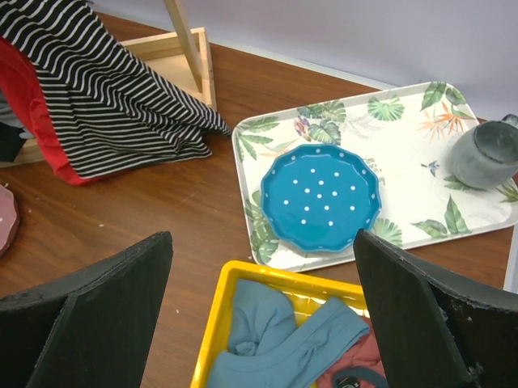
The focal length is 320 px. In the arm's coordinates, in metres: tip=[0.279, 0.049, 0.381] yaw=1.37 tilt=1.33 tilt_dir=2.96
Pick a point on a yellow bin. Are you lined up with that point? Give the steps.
Yellow bin: at (308, 291)
Where the gripper would land if lowered straight down: (284, 314)
Offset right in the image ~ 0.037 m
Offset up in the image ~ 0.035 m
Image right, in the arm's axes = (cos(yaw), sin(yaw)) = (cos(1.37), sin(1.37)) = (0.199, 0.980)
Image up, in the arm's axes = (-sin(yaw), cos(yaw)) = (-0.980, 0.199)
Move = offset right * image right + offset up * image up = 0.037 * (0.199, 0.980) + 0.035 * (-0.980, 0.199) = (-0.027, 0.043) m
Goal = tip + move = (0.279, 0.049) + (-0.027, 0.043) = (0.252, 0.092) m
Distance to move = sqrt((-0.027)**2 + 0.043**2) = 0.051 m
Lined up (within 0.02 m)? 0.051 >= 0.02, so no
